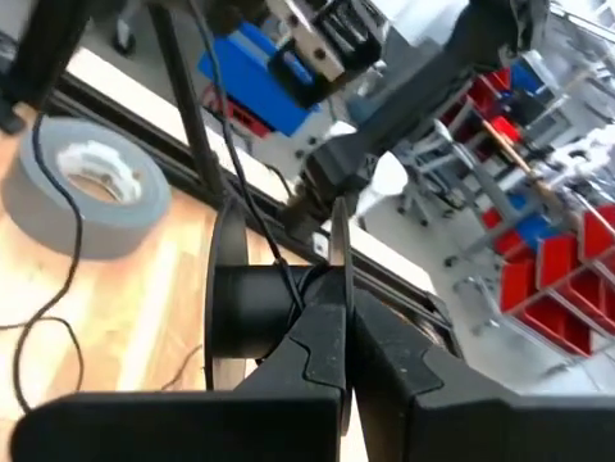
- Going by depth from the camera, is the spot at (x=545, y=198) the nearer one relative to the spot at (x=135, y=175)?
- No.
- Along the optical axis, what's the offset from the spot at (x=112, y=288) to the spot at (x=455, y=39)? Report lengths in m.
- 0.096 meters.
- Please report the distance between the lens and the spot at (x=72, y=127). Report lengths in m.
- 0.393 meters.
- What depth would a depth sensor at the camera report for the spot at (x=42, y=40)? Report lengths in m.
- 0.399 meters.
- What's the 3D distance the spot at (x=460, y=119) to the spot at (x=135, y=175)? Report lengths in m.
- 3.629 meters.
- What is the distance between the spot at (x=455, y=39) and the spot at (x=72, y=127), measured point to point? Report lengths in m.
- 0.416 meters.
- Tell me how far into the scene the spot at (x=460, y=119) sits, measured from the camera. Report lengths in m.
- 3.595 meters.
